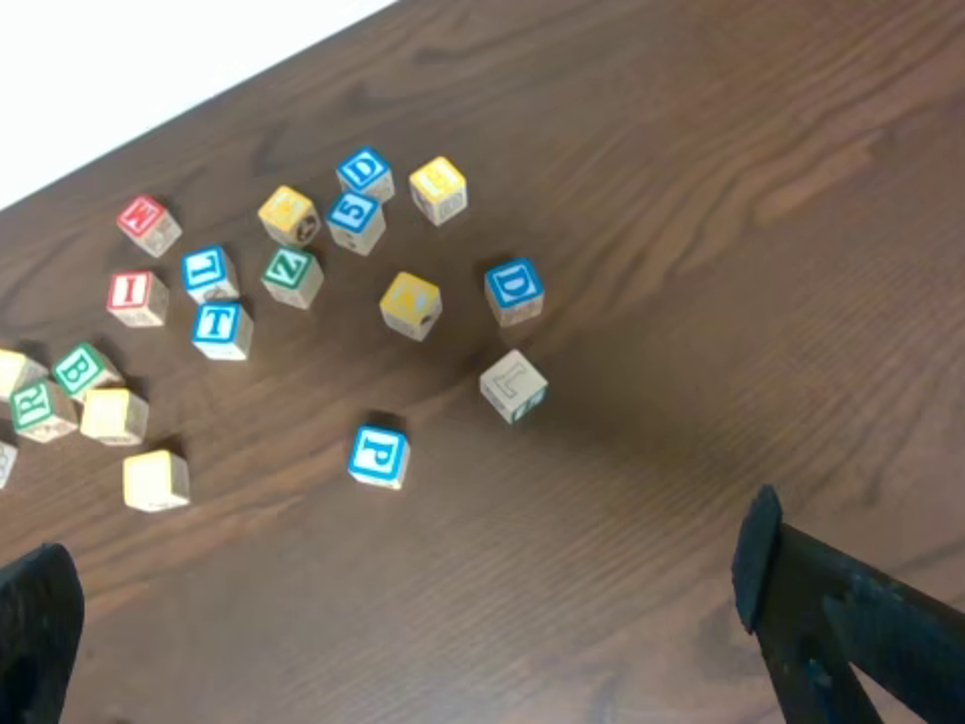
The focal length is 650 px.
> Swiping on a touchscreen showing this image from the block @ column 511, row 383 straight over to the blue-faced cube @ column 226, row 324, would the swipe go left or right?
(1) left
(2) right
1
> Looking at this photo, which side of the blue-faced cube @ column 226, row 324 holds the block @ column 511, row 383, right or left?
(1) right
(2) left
1
